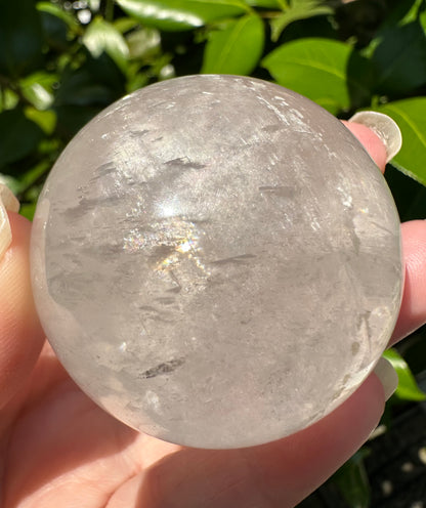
I'm wondering how far the translucent stone sphere at [216, 260] is from the green leaf at [322, 72].
[a] 8 cm
[b] 12 cm
[c] 5 cm
-> a
9.4 cm: is the translucent stone sphere at [216, 260] wider than that?
[a] No
[b] Yes
-> a
please estimate depth for the translucent stone sphere at [216, 260]
[a] 10 cm
[b] 16 cm
-> b
